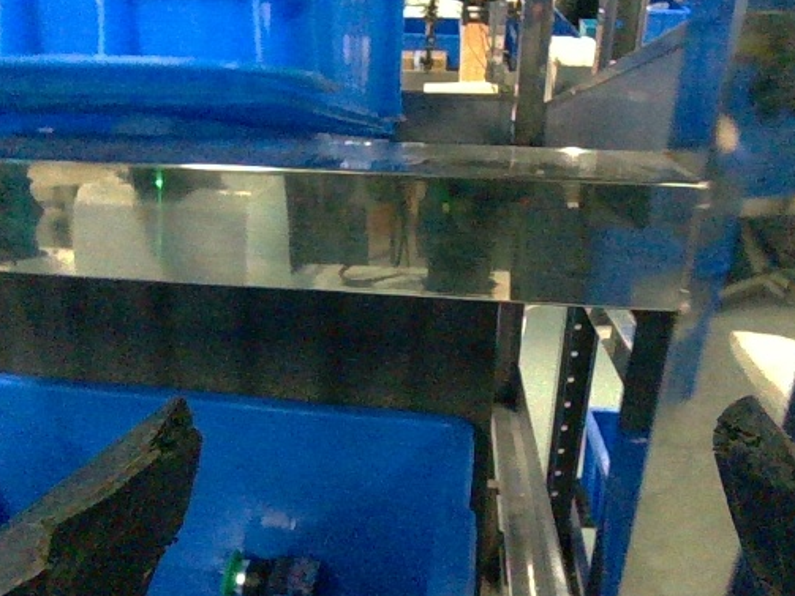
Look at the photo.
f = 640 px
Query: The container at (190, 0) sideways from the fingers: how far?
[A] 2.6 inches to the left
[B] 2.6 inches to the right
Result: [A] 2.6 inches to the left
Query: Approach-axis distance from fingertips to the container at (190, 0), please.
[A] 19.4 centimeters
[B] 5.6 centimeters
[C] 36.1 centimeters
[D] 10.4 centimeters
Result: [D] 10.4 centimeters
